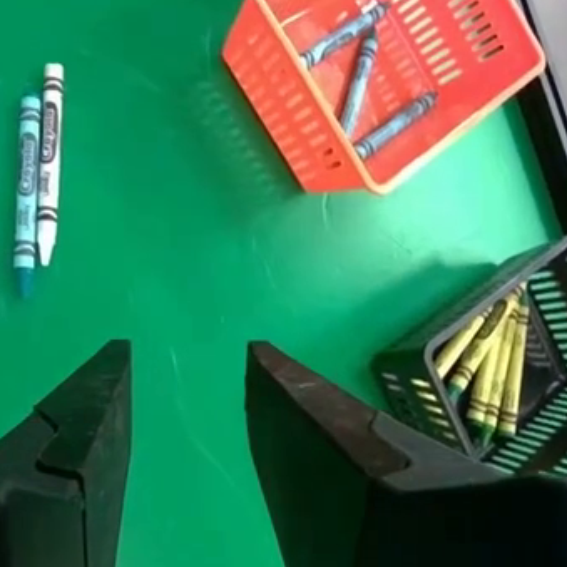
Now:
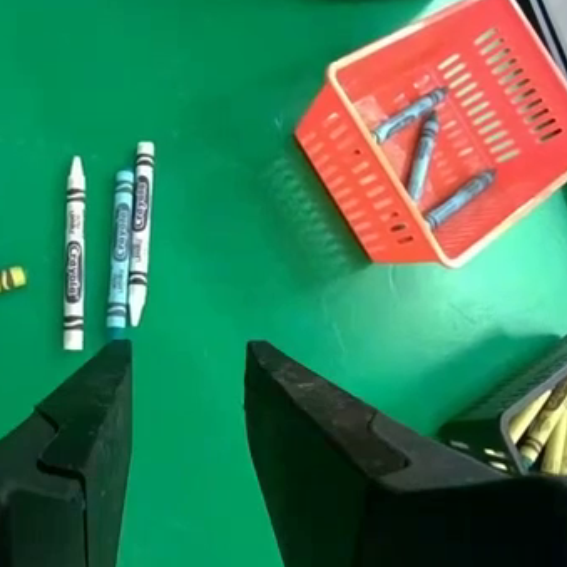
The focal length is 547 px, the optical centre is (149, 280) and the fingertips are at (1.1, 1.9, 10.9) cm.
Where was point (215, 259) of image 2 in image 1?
[135, 190]
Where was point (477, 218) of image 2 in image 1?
[413, 142]
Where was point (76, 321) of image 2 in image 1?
out of view
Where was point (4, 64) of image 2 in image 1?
out of view
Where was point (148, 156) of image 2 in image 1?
[56, 80]
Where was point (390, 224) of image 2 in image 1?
[320, 151]
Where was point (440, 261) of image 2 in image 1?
[368, 188]
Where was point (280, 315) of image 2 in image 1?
[207, 249]
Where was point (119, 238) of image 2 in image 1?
[25, 170]
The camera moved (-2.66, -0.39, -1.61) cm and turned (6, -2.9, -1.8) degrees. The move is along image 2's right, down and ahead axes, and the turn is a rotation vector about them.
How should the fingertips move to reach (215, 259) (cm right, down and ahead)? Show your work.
Same point in image 1: (135, 190)
Lens distortion: small
Without the rotation = (135, 190) rotated by (-6, 2.9, 1.8) degrees = (165, 248)
Shift in x = 165 - 215 = -50 px
Pixels from centre = 165 - 149 = 16 px
Depth = (focal length * move right - pixels from centre * move ahead) / shift = (547 * (-2.66) - 16 * (-1.61)) / (-50) = (-1455.02 - (-25.76)) / (-50) = -1429.26 / (-50) = 28.6 cm
Right of the camera = (x - centre x) * depth / focal length = (215 - 149) * 28.6 / 547 = 3.5 cm
Down from the camera = (y - centre y) * depth / focal length = (259 - 280) * 28.6 / 547 = -1.1 cm
Offset = (right, down, depth) - fingertips = (3.5, -1.1, 28.6) - (1.1, 1.9, 10.9) = (2.4, -3.0, 17.7) cm
Between the fingers? no
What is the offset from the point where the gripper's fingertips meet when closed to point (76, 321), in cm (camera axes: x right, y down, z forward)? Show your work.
Same point in image 1: out of view, so can't triangulate
Depth ≈ 24.3 cm
Right of the camera = (x - centre x) * depth / focal length = (76 - 149) * 24.3 / 547 = -3.2 cm
Down from the camera = (y - centre y) * depth / focal length = (321 - 280) * 24.3 / 547 = 1.8 cm
Offset = (right, down, depth) - fingertips = (-3.2, 1.8, 24.3) - (1.1, 1.9, 10.9) = (-4.3, -0.1, 13.4) cm
Between the fingers? no
